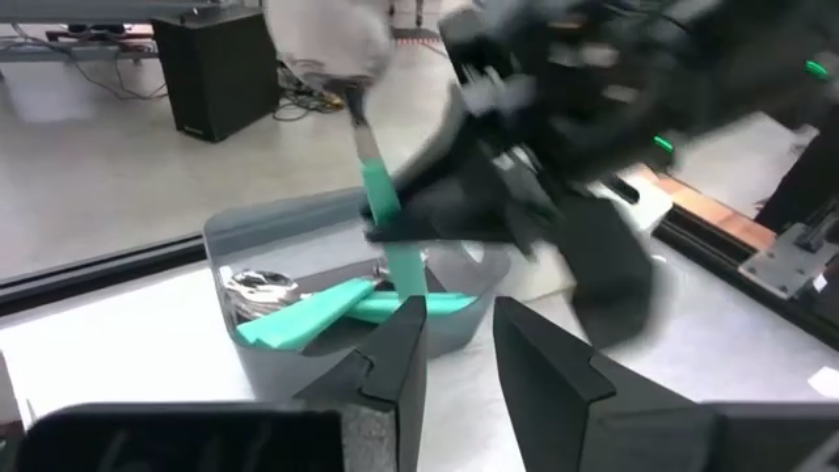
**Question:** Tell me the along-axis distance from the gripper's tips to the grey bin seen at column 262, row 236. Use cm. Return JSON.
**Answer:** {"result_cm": 27.9}

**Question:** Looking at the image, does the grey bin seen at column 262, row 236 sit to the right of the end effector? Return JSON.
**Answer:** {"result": false}

